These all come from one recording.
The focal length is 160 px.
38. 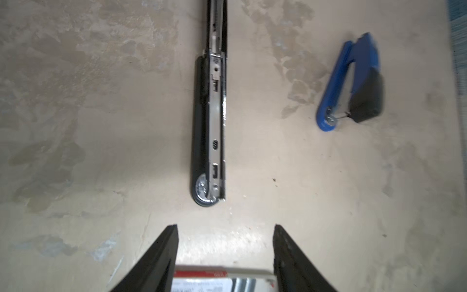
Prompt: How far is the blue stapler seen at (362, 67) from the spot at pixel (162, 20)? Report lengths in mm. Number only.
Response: 257

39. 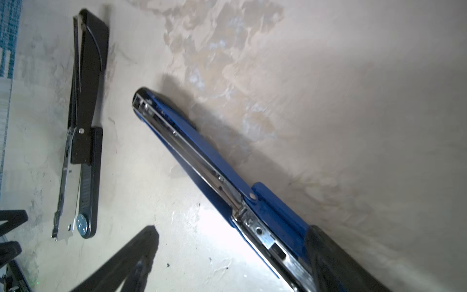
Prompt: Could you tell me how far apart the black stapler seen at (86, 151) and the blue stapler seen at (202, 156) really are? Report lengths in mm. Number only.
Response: 197

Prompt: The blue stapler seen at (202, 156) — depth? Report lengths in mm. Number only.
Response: 131

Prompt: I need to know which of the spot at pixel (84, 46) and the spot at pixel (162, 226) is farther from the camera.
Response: spot at pixel (84, 46)

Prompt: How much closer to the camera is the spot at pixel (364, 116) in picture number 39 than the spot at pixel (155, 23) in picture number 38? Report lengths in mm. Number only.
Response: 70

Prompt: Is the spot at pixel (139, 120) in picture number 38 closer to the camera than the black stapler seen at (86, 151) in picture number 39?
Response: yes

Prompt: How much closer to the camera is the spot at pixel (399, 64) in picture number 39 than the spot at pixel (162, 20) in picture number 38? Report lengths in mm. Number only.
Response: 79

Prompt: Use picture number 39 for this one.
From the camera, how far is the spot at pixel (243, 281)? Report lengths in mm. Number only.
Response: 139

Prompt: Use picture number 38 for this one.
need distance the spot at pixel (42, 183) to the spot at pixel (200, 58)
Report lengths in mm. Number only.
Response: 177

